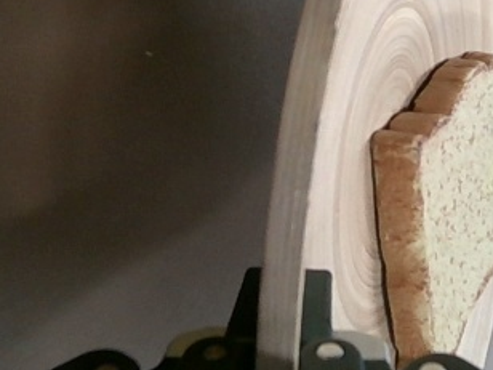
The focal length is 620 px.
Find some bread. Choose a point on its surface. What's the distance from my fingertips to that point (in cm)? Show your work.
Where the fingertips would meet: pixel (286, 329), depth ~ 16.4 cm
Bread: pixel (450, 156), depth ~ 22.8 cm
Ahead = object depth - fingertip depth = 22.8 - 16.4 = 6.4 cm
Right of the fingertips ~ 5.6 cm
Down from the fingertips ~ -4.0 cm
Total distance = sqrt(ahead**2 + right**2 + down**2) = sqrt(6.4**2 + 5.6**2 + (-4.0)**2) = 9.4 cm
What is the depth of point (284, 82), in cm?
29.9
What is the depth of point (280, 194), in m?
0.11
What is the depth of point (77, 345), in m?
0.20
